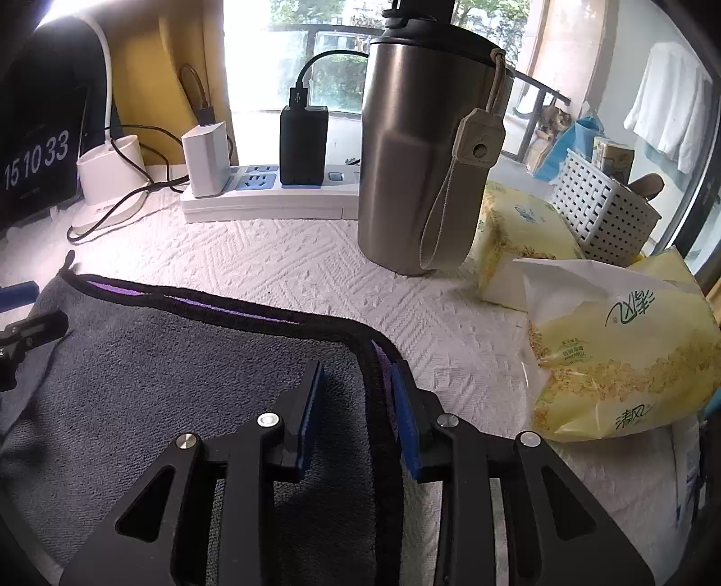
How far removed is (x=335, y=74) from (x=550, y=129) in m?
1.448

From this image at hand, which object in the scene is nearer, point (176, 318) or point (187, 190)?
point (176, 318)

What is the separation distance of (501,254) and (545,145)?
1.925 m

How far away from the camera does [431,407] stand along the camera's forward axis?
3.46 inches

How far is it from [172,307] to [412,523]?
169mm

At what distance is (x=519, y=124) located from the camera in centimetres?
147.7

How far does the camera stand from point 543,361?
0.119 metres

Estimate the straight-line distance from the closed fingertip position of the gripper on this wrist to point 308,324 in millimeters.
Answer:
39

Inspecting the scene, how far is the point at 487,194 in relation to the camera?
0.670ft

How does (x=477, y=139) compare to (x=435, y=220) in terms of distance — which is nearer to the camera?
(x=477, y=139)

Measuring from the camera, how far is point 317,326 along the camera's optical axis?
148mm

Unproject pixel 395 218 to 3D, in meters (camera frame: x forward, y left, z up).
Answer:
(0.168, -0.024, 0.047)

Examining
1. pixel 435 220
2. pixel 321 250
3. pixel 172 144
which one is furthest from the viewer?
pixel 172 144

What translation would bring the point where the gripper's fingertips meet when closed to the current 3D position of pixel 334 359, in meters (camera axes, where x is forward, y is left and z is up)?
(0.002, 0.012, 0.005)

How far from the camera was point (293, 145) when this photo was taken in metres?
0.195

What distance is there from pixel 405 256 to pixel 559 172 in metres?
0.219

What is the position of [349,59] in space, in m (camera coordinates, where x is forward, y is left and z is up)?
(1.260, 0.050, 1.449)

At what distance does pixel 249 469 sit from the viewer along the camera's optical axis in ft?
0.180

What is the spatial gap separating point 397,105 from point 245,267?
14.3 cm

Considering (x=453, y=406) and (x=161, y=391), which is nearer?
(x=161, y=391)

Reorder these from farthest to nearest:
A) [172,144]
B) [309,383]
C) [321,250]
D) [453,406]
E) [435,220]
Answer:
[172,144] > [321,250] > [435,220] > [453,406] > [309,383]

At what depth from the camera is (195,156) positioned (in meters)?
0.172

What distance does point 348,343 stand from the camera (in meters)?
0.137

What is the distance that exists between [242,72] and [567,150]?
190.5cm

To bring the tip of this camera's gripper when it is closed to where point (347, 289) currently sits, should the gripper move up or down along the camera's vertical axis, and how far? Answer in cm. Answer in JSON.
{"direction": "up", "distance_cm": 4.0}

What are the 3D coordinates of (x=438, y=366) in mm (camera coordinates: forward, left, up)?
(148, -46, -40)

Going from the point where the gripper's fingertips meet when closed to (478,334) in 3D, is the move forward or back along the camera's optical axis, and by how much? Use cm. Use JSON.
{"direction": "forward", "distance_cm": 3.7}
